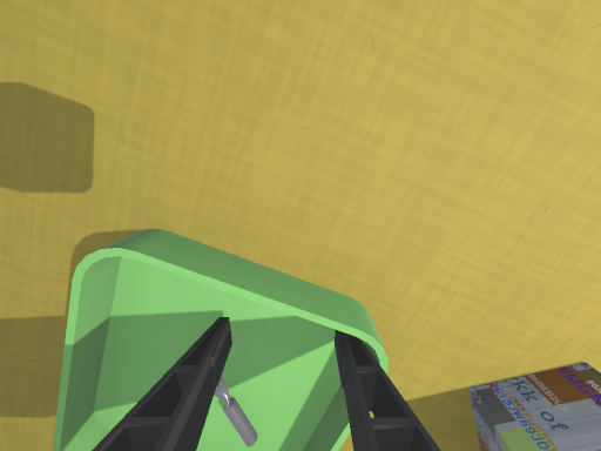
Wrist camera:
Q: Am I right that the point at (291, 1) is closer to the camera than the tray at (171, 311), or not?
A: yes
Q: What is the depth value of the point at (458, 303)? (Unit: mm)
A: About 118 mm.
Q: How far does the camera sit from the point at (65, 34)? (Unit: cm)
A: 8.9 cm, roughly.
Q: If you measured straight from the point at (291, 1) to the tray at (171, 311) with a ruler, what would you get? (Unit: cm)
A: That's roughly 14.3 cm.
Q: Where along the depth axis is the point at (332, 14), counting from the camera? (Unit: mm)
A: Approximately 85 mm.
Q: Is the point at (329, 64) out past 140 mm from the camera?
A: no
